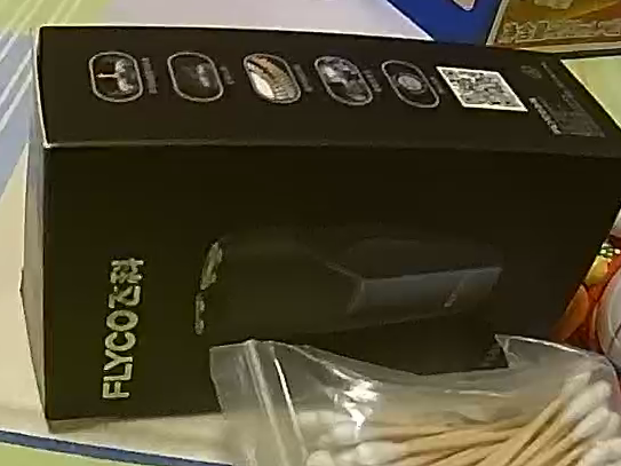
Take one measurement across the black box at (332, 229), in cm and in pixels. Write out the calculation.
Physical span ≈ 6.8 cm
Opposite edges: (332, 34), (332, 349)
Span in pixels = 349 - 34 = 315 px
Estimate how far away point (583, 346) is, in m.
0.223
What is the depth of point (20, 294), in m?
0.218
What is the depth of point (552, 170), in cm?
16.9
